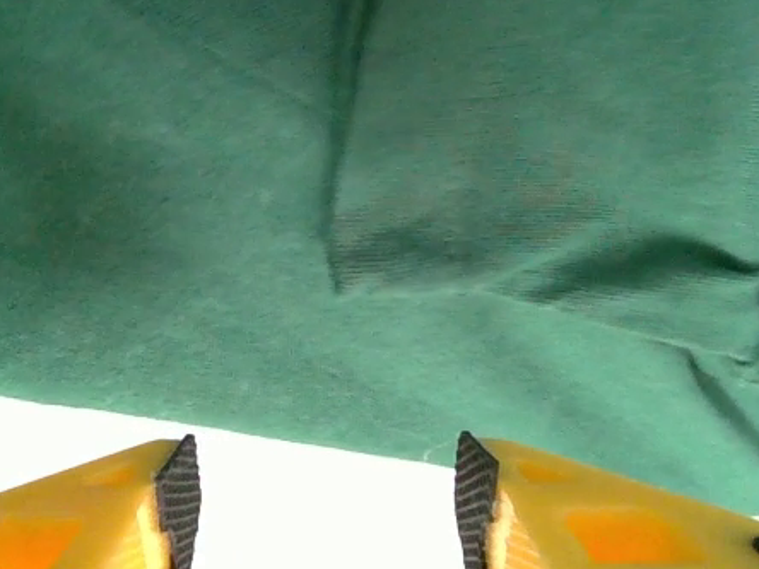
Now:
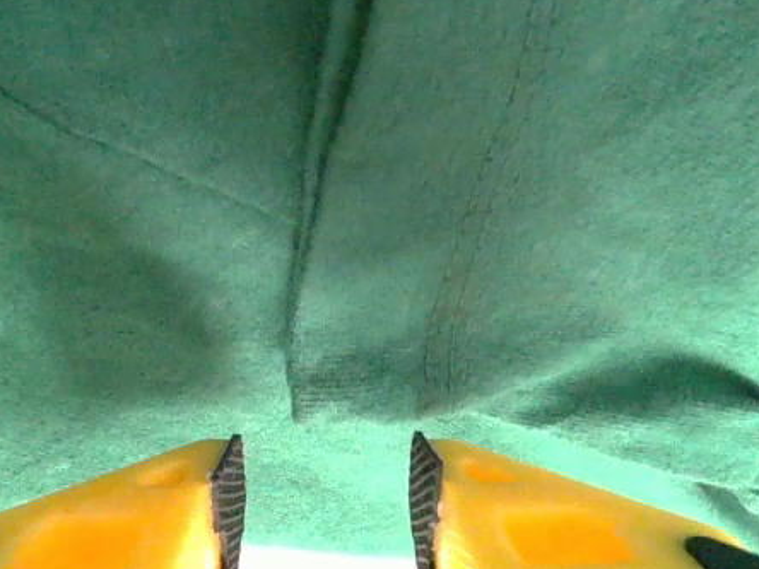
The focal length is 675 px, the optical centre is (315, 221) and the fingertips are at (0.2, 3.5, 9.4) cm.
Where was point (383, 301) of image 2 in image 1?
[409, 183]
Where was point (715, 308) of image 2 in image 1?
[691, 182]
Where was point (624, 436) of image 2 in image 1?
[620, 306]
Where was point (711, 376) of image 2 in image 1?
[693, 249]
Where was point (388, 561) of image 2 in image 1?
[419, 464]
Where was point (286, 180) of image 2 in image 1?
[326, 71]
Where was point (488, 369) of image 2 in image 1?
[499, 247]
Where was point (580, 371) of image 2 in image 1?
[580, 252]
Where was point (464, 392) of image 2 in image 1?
[479, 267]
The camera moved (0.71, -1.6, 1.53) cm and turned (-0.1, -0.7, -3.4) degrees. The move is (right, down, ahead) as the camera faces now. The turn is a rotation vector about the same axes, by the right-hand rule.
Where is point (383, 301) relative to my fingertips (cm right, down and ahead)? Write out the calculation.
Same point in image 1: (409, 183)
Lens distortion: small
With the camera's turn undone = (409, 183) rotated by (0.1, 0.7, 3.4) degrees = (420, 188)
Shift in y = 188 - 301 = -113 px
Pixels from centre = 188 - 221 = -33 px
Depth = (focal length * move down - pixels from centre * move ahead) / shift = (675 * (-1.6) - (-33) * 1.53) / (-113) = (-1080 - (-50.49)) / (-113) = -1029.51 / (-113) = 9.1 cm
Right of the camera = (x - centre x) * depth / focal length = (383 - 315) * 9.1 / 675 = 0.9 cm
Down from the camera = (y - centre y) * depth / focal length = (301 - 221) * 9.1 / 675 = 1.1 cm
Offset = (right, down, depth) - fingertips = (0.9, 1.1, 9.1) - (0.2, 3.5, 9.4) = (0.7, -2.4, -0.3) cm
Is that point where the fingertips would close? no
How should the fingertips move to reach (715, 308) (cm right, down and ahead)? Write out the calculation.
Same point in image 1: (691, 182)
Lens distortion: small
With the camera's turn undone = (691, 182) rotated by (0.1, 0.7, 3.4) degrees = (704, 203)
Shift in y = 203 - 308 = -105 px
Pixels from centre = 203 - 221 = -18 px
Depth = (focal length * move down - pixels from centre * move ahead) / shift = (675 * (-1.6) - (-18) * 1.53) / (-105) = (-1080 - (-27.54)) / (-105) = -1052.46 / (-105) = 10.0 cm
Right of the camera = (x - centre x) * depth / focal length = (715 - 315) * 10.0 / 675 = 5.9 cm
Down from the camera = (y - centre y) * depth / focal length = (308 - 221) * 10.0 / 675 = 1.3 cm
Offset = (right, down, depth) - fingertips = (5.9, 1.3, 10.0) - (0.2, 3.5, 9.4) = (5.7, -2.2, 0.6) cm
Is that point where the fingertips would close? no
